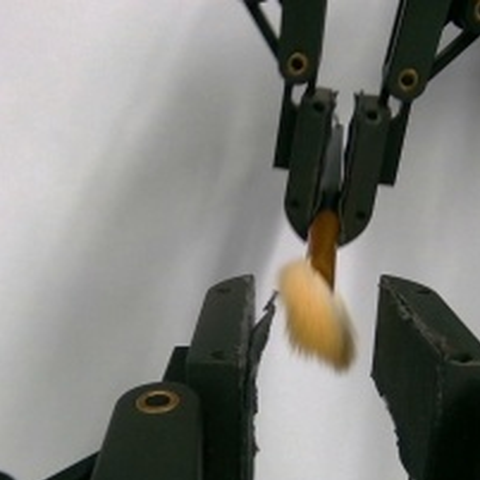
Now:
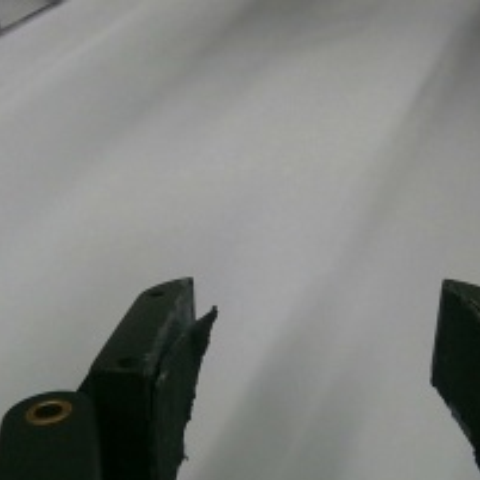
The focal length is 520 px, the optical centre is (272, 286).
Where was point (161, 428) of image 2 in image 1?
on the gripper
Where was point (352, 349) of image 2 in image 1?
out of view
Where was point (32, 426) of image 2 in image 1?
on the gripper
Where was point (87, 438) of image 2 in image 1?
on the gripper
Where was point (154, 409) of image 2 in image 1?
on the gripper
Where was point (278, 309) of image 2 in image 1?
out of view
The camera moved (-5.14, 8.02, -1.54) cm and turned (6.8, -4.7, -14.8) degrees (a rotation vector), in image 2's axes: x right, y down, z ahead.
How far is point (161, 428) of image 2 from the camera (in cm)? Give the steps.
In image 1: it moves with the camera, so can't triangulate
Estimated depth ≈ 7.4 cm
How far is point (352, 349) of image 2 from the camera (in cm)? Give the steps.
In image 1: out of view, so can't triangulate
Estimated depth ≈ 19.2 cm
